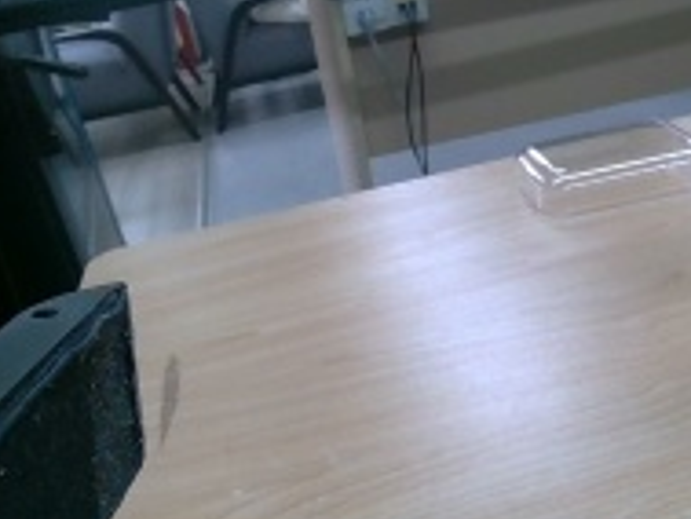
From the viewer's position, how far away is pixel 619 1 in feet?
5.13

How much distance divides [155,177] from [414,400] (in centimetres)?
271.5

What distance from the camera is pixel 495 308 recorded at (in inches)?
18.01

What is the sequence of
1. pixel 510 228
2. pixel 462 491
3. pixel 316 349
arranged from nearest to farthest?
1. pixel 462 491
2. pixel 316 349
3. pixel 510 228

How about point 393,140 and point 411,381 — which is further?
point 393,140

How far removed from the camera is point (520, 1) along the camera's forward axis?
61.43 inches

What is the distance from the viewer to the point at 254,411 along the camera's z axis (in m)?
0.42

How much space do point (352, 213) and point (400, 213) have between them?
0.135ft

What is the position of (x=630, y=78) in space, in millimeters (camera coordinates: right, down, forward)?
(589, -372, 1631)

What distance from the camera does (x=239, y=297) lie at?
1.773ft

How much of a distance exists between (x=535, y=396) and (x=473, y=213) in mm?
229

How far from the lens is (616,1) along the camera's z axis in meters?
1.56

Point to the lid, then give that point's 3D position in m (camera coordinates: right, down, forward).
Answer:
(616, 166), at (0.196, -0.067, 0.570)

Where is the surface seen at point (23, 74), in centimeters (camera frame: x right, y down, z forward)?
(-60.0, -34.3, 154.4)

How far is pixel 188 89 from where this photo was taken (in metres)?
3.58

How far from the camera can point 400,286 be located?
0.51 meters

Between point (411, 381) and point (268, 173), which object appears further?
point (268, 173)

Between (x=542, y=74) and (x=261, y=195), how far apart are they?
1145mm
